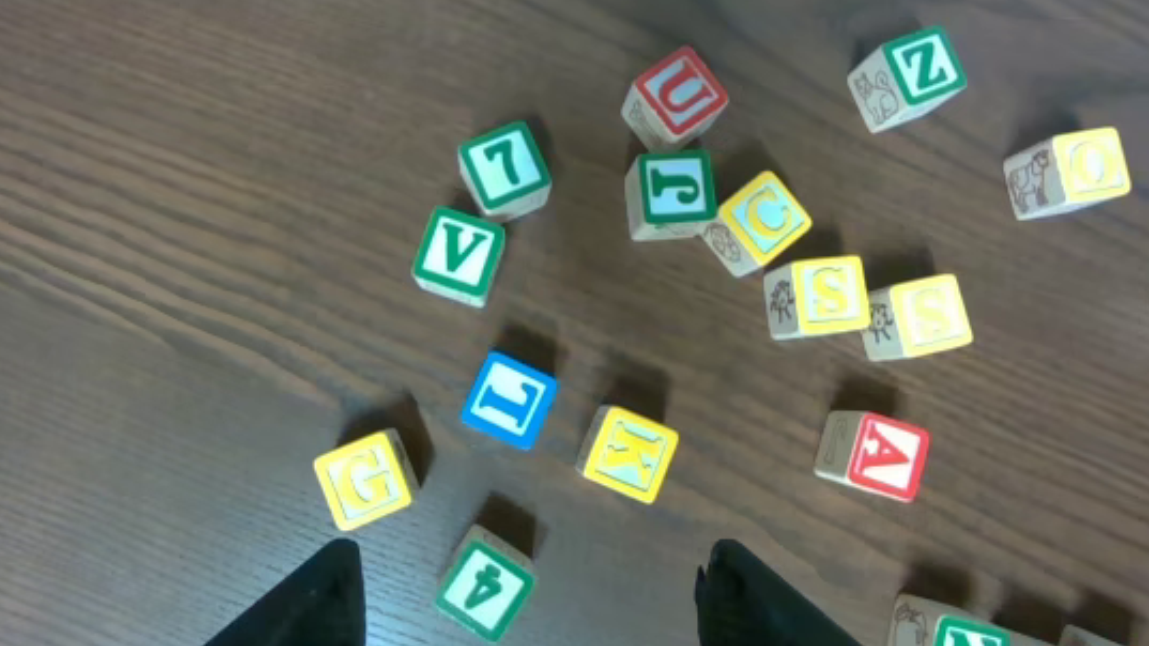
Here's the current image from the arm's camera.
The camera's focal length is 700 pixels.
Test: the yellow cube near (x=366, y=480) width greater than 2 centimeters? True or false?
true

